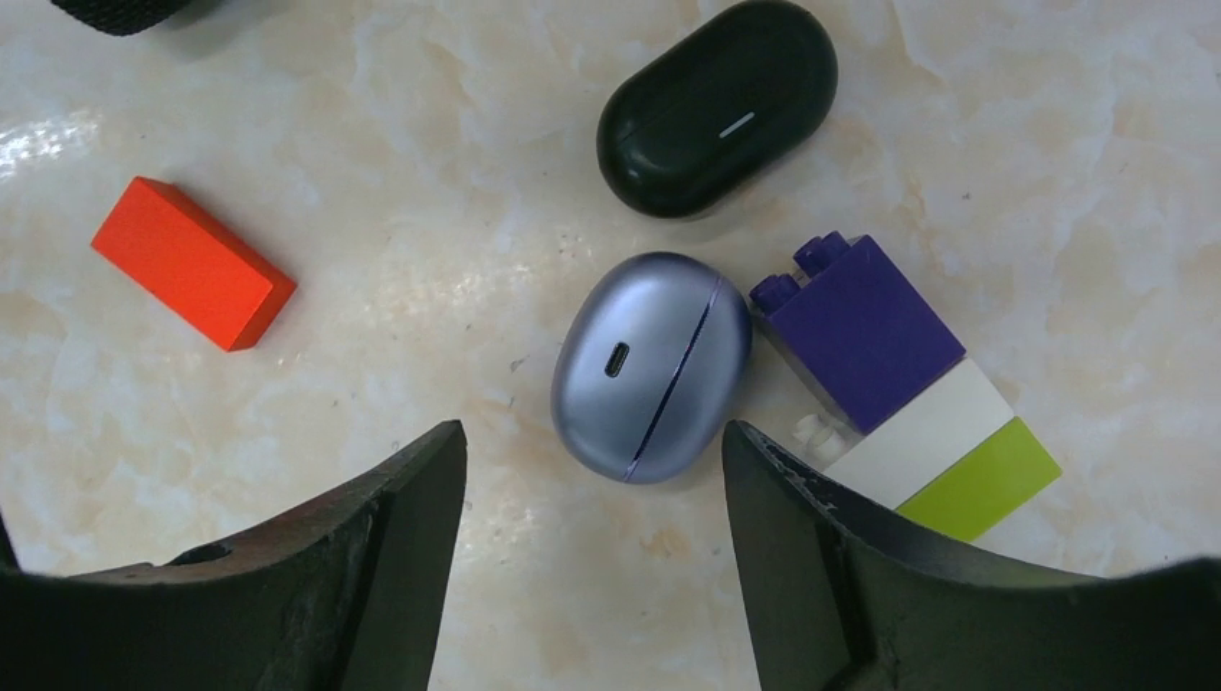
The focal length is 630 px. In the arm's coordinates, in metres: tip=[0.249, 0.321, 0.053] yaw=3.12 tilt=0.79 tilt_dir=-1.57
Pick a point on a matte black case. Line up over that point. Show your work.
Matte black case: pixel (726, 101)
Going straight down, the gripper lands at: (595, 426)
Gap right in the image: about 0.031 m
Gap up in the image: about 0.082 m
Image right, in the arm's axes = (cos(yaw), sin(yaw)) = (cos(3.12), sin(3.12)) = (-1.000, 0.022)
Image up, in the arm's axes = (-sin(yaw), cos(yaw)) = (-0.022, -1.000)
Move = gap right * image right + gap up * image up = 0.031 * (-1.000, 0.022) + 0.082 * (-0.022, -1.000) = (-0.033, -0.081) m
Goal = tip + move = (0.249, 0.321) + (-0.033, -0.081) = (0.216, 0.240) m
Length of the move = sqrt((-0.033)^2 + (-0.081)^2) = 0.087 m
Already lined up (within 0.02 m)? 0.087 >= 0.02, so no
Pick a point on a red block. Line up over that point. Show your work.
Red block: pixel (163, 238)
Going straight down, the gripper lands at: (595, 426)
Gap right in the image: about -0.125 m
Gap up in the image: about 0.049 m
Image right, in the arm's axes = (cos(yaw), sin(yaw)) = (cos(3.12), sin(3.12)) = (-1.000, 0.022)
Image up, in the arm's axes = (-sin(yaw), cos(yaw)) = (-0.022, -1.000)
Move = gap right * image right + gap up * image up = -0.125 * (-1.000, 0.022) + 0.049 * (-0.022, -1.000) = (0.124, -0.052) m
Goal = tip + move = (0.249, 0.321) + (0.124, -0.052) = (0.373, 0.269) m
Length of the move = sqrt(0.124^2 + (-0.052)^2) = 0.134 m
Already lined up (within 0.02 m)? 0.134 >= 0.02, so no
